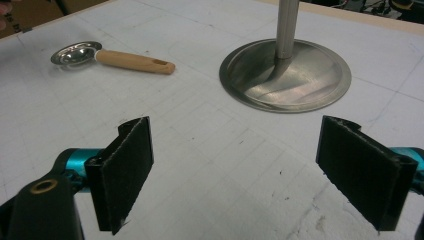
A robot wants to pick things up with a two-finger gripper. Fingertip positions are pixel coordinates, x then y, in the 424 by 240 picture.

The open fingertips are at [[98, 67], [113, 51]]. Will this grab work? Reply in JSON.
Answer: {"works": false, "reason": "off_balance"}

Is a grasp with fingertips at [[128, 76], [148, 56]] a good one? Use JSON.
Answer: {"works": true}

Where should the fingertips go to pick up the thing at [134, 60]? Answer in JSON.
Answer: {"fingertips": [[140, 79], [161, 58]]}

